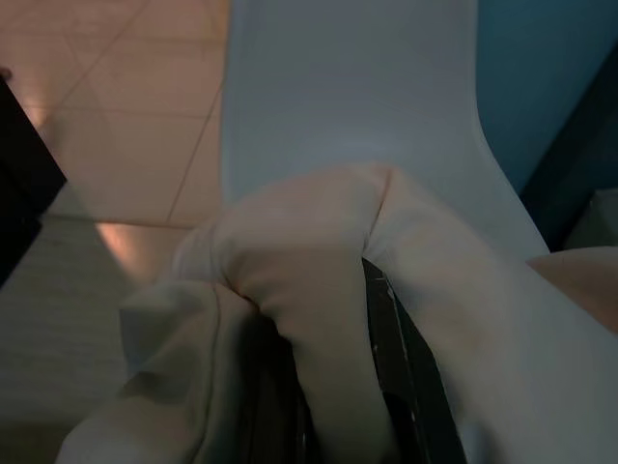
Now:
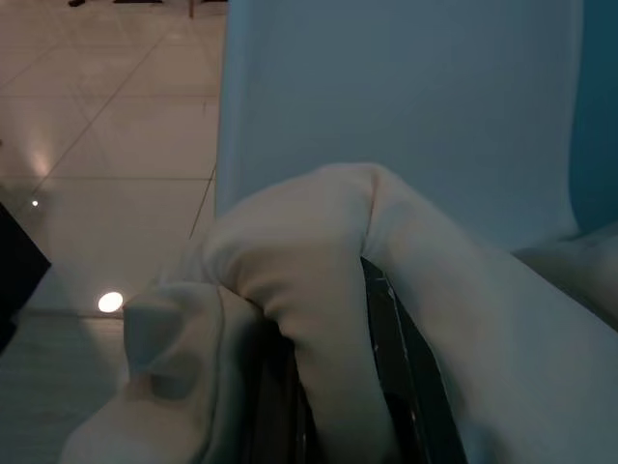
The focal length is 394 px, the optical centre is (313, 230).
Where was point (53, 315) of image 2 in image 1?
[71, 220]
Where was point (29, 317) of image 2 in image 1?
[51, 220]
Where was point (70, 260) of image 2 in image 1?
[83, 177]
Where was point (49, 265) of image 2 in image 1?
[66, 180]
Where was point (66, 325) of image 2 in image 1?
[83, 228]
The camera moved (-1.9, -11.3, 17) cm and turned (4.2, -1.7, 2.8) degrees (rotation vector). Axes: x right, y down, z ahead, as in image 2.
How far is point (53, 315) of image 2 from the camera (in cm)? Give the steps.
Match in image 1: (71, 220)
Lens distortion: small
Corrected for the turn = (71, 220) rotated by (-4.2, 1.7, -2.8) degrees = (87, 260)
Disparity in y = 260 - 315 = -55 px
Pixels from centre = 260 - 230 = 30 px
Depth = (focal length · move down - pixels from centre · move ahead) / disparity = (394 · (-11.3) - 30 · 17) / (-55) = (-4452.2 - 510) / (-55) = -4962.2 / (-55) = 90.2 cm
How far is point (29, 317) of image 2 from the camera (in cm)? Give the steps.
Match in image 1: (51, 220)
Lens distortion: small
Corrected for the turn = (51, 220) rotated by (-4.2, 1.7, -2.8) degrees = (68, 261)
Disparity in y = 261 - 317 = -56 px
Pixels from centre = 261 - 230 = 31 px
Depth = (focal length · move down - pixels from centre · move ahead) / disparity = (394 · (-11.3) - 31 · 17) / (-56) = (-4452.2 - 527) / (-56) = -4979.2 / (-56) = 88.9 cm
